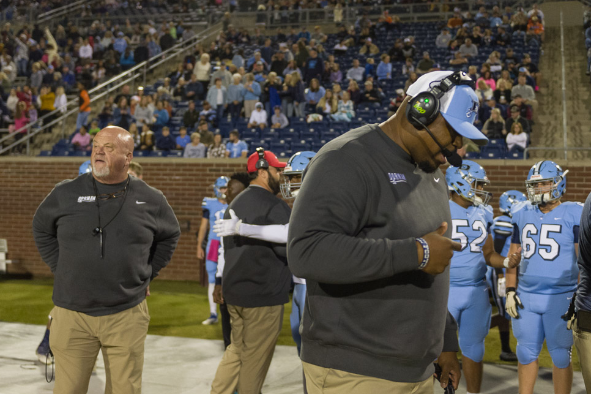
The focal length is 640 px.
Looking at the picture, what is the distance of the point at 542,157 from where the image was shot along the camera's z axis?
12.1 m

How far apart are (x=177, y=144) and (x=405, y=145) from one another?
1226 centimetres

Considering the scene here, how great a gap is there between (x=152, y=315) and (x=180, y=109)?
7.87m

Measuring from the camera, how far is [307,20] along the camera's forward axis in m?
20.6

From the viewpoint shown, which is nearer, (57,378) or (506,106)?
(57,378)

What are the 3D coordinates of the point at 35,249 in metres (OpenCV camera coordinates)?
(-5.72, 1.16, 13.86)

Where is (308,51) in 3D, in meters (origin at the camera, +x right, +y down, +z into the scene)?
(0.34, -3.82, 16.74)

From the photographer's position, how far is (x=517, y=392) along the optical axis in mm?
5945

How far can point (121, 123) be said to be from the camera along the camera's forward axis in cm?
1522

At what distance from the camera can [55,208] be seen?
3.86 metres

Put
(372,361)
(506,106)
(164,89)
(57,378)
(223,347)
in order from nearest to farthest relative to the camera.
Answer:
1. (372,361)
2. (57,378)
3. (223,347)
4. (506,106)
5. (164,89)

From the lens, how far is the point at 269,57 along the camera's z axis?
1777cm

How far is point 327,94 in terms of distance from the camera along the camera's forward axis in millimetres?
14622

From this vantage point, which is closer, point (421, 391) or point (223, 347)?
point (421, 391)

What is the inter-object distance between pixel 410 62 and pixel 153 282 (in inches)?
329

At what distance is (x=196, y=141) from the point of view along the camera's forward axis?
44.3 ft

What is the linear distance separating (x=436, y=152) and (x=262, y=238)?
236 cm

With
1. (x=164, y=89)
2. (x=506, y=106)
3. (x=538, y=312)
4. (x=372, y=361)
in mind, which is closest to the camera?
(x=372, y=361)

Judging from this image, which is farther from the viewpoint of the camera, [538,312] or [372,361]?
[538,312]

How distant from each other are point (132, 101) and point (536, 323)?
12689 millimetres

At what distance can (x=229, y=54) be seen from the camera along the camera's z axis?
60.2ft

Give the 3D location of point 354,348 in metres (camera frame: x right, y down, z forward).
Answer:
(0.21, 0.54, 2.27)

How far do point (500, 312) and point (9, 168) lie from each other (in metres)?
11.4
